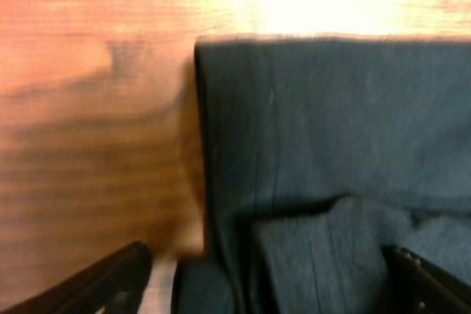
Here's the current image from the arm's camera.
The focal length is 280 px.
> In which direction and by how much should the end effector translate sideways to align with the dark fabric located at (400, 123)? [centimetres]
right: 5.0
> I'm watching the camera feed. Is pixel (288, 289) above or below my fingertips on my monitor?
below
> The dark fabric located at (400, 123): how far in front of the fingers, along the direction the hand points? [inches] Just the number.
1.2
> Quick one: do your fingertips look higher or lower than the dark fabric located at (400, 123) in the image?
lower
